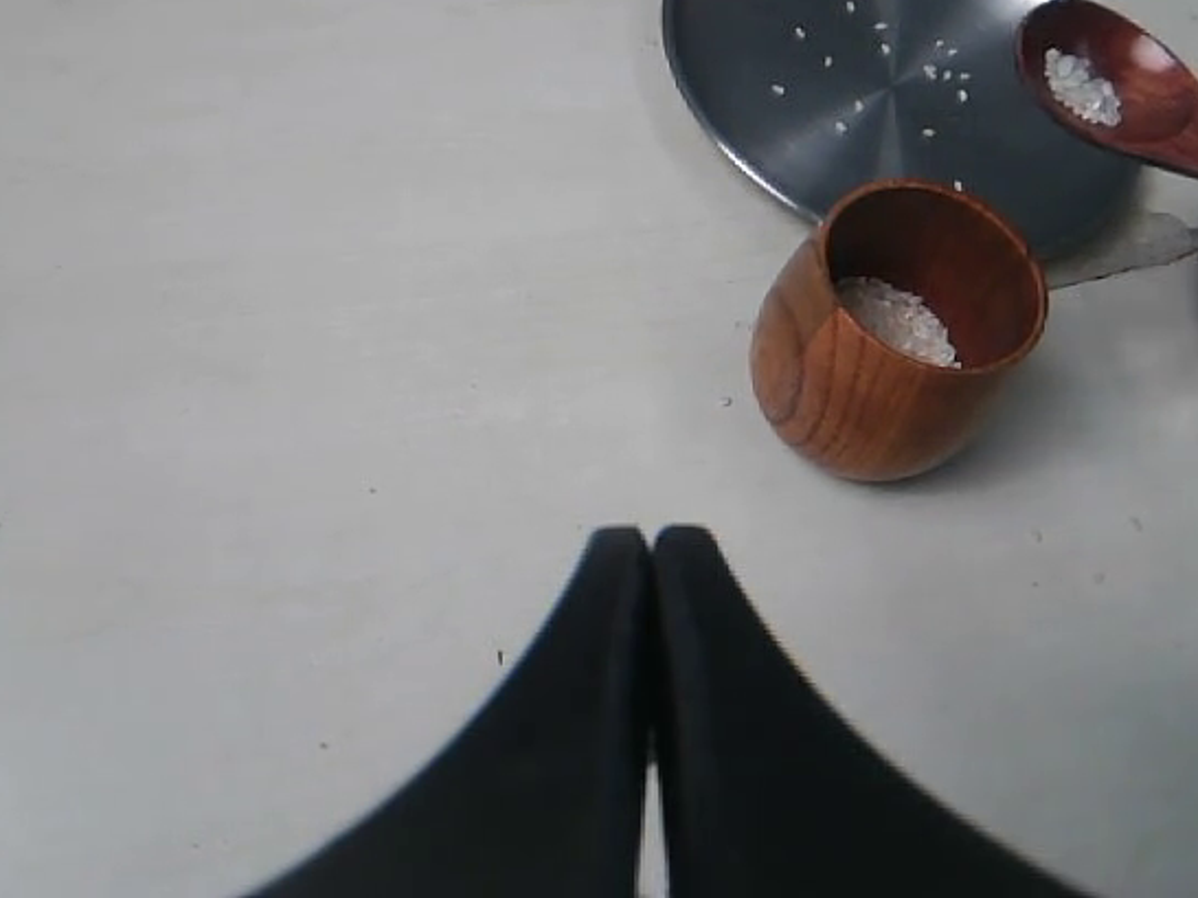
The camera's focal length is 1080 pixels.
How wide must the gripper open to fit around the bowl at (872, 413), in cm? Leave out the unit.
7.0
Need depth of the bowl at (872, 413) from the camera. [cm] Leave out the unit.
29.9
